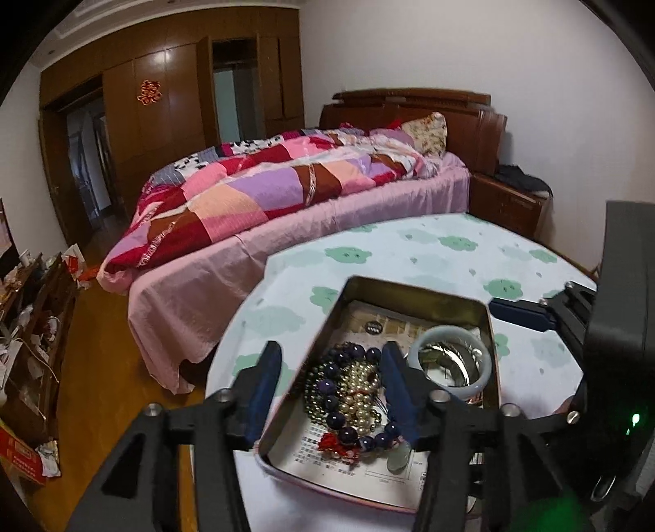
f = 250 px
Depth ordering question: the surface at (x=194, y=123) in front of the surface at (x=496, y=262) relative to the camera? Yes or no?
No
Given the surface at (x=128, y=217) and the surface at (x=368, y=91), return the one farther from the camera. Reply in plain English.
the surface at (x=128, y=217)
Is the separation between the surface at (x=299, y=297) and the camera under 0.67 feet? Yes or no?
No
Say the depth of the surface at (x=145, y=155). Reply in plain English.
Around 6.8 feet.
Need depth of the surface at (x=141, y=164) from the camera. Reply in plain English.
It's about 6.9 feet away.
